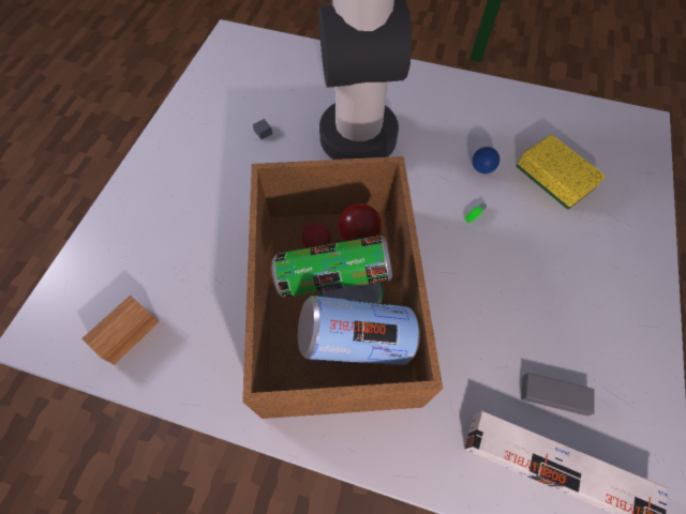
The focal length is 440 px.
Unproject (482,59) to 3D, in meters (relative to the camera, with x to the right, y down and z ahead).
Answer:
(0.659, -0.931, 2.064)

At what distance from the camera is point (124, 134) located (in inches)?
72.27

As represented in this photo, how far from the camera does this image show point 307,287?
1.638ft

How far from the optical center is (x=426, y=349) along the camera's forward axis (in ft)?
1.544

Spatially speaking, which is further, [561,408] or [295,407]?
[561,408]

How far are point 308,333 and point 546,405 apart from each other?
321mm

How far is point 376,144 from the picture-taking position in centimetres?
69.9

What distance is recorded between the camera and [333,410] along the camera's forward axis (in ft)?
1.704

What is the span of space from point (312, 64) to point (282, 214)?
34.8 cm

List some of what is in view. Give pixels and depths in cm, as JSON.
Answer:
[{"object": "sponge", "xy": [560, 170], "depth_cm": 67.9}, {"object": "can", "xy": [331, 267], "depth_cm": 48.9}, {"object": "block", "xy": [120, 330], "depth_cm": 55.3}, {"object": "ball", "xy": [359, 223], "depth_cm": 54.5}]

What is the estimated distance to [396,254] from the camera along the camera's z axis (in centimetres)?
63.8

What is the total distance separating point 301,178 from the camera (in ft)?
1.942

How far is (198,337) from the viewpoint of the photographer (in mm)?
586

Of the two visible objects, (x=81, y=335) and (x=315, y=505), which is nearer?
(x=81, y=335)

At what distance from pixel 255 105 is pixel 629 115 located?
667 millimetres

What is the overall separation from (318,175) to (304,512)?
102.1 cm

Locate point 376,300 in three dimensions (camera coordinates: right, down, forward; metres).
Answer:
(0.045, 0.058, 0.587)

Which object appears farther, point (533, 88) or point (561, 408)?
point (533, 88)
